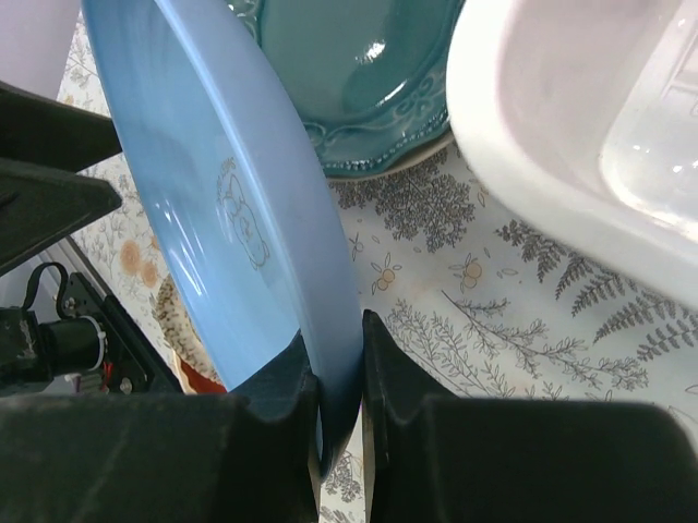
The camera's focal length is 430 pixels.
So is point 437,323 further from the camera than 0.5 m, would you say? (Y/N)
N.

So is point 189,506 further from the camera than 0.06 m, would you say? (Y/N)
N.

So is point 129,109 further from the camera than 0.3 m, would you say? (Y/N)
N.

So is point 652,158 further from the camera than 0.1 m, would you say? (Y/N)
Y.

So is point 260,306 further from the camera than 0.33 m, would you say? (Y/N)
N.

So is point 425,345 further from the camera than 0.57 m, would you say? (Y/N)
N.

